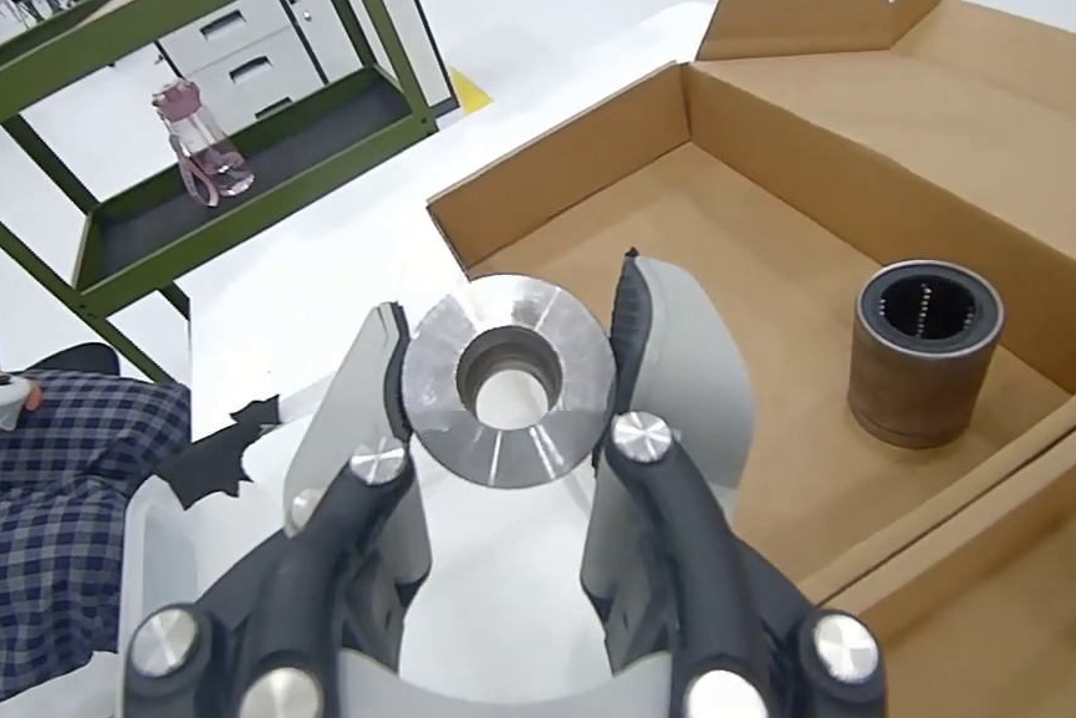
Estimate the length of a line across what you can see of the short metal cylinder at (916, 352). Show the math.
Real size ≈ 5.2 cm
Opposite edges: (853, 331), (985, 375)
Apparent size = √((985 − 853)² + (375 − 331)²) = 139 px
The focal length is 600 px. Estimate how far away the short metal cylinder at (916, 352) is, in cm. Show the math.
Depth = focal length × real size ÷ apparent size = 600 × 5.2 ÷ 139 = 22.4 cm
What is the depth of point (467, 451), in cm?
10.3
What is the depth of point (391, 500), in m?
0.085
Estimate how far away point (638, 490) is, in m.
0.084
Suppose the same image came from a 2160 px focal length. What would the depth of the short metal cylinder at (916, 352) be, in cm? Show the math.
Depth = focal length × real size ÷ apparent size = 2160 × 5.2 ÷ 139 = 80.8 cm
